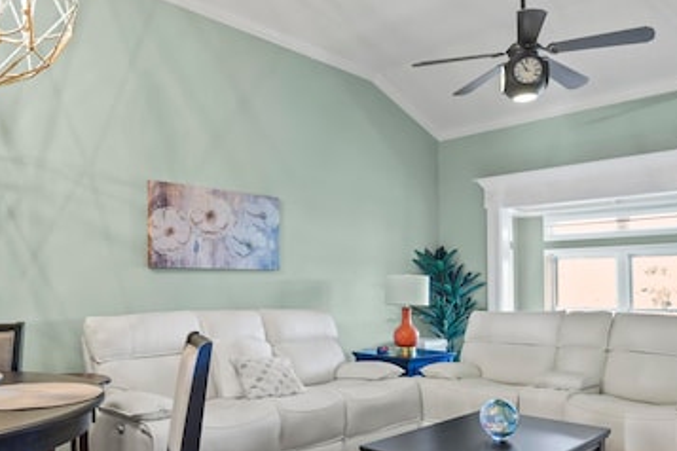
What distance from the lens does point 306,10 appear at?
15.8ft

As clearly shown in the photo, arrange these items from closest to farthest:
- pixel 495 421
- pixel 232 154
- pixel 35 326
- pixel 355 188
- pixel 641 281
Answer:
pixel 495 421
pixel 35 326
pixel 232 154
pixel 355 188
pixel 641 281

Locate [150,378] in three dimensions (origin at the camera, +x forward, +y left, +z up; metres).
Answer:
(3.46, 1.13, -0.92)

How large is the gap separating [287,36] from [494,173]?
2721mm

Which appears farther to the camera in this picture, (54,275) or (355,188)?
(355,188)

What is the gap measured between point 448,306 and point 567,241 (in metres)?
2.63

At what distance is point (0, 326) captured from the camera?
250cm

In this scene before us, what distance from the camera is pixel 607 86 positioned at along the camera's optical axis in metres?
5.78

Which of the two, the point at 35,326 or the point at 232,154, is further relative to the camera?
the point at 232,154

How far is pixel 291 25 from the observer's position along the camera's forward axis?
16.4ft

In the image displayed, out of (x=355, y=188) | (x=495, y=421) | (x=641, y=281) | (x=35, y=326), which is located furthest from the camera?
(x=641, y=281)

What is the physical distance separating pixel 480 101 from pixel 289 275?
2796mm

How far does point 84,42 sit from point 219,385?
2.39 metres

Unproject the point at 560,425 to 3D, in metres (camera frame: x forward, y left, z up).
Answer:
(3.14, -1.13, -1.04)

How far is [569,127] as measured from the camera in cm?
618

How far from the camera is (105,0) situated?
3.98 metres

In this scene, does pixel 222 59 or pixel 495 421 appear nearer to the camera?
pixel 495 421

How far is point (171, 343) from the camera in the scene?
12.1 feet

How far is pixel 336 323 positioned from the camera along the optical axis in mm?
5513

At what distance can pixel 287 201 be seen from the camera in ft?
16.8

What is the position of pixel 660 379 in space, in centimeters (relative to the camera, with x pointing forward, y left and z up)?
(392, -201, -98)

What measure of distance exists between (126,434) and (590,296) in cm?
671

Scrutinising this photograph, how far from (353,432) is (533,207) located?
3.53 m
